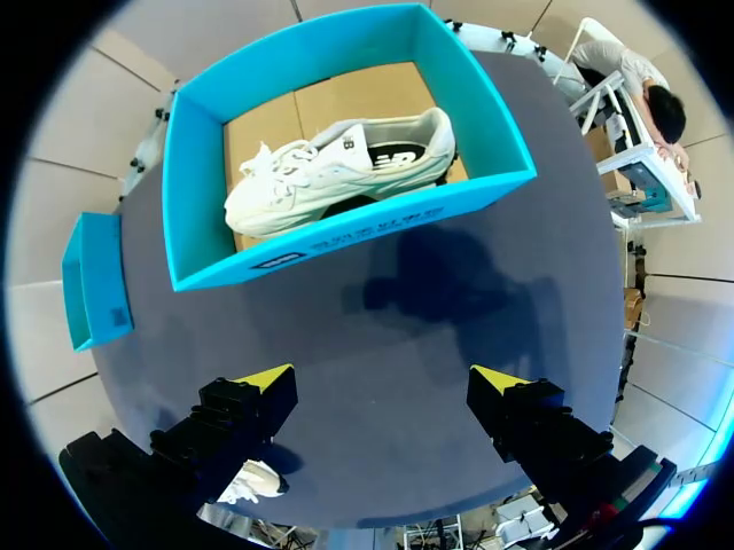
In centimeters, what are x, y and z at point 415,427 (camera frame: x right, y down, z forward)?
(5.3, 23.3, 33.3)

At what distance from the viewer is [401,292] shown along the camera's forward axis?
318 millimetres

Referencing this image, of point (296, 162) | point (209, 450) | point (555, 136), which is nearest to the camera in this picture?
point (209, 450)

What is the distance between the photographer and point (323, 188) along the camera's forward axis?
216 mm

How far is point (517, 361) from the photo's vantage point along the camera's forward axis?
1.058ft

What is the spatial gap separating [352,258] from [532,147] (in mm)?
348

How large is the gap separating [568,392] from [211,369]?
66.7 centimetres

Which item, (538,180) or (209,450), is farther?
(538,180)

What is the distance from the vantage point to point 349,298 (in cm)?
31.9

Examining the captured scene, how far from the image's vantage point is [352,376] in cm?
32.8

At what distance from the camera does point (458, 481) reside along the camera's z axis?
342 mm

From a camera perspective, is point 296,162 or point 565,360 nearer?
point 296,162

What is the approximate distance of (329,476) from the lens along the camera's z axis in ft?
1.132

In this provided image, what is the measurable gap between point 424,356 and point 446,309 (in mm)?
73

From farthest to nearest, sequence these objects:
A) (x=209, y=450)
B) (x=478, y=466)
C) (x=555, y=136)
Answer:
(x=478, y=466), (x=555, y=136), (x=209, y=450)

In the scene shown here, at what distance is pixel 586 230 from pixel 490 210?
207 mm

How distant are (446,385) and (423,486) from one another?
25.0 cm

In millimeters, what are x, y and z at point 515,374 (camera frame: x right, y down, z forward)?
(213, 148, 324)

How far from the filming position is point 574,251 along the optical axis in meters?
0.308

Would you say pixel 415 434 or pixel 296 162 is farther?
pixel 415 434

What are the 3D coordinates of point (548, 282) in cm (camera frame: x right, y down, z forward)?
(25.9, 0.1, 31.3)

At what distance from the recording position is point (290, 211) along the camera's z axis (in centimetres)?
24.2

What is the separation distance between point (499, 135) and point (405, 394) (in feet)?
1.164
